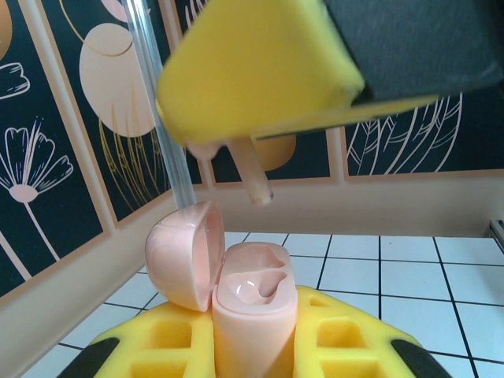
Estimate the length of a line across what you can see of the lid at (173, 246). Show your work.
True span ≈ 2.1 cm
Endpoints: (147, 238), (221, 262)
Span in the image = √((221 - 147)² + (262 - 238)²) = 78 px
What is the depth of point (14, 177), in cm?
49.7
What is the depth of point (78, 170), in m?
0.604
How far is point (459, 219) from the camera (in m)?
0.658
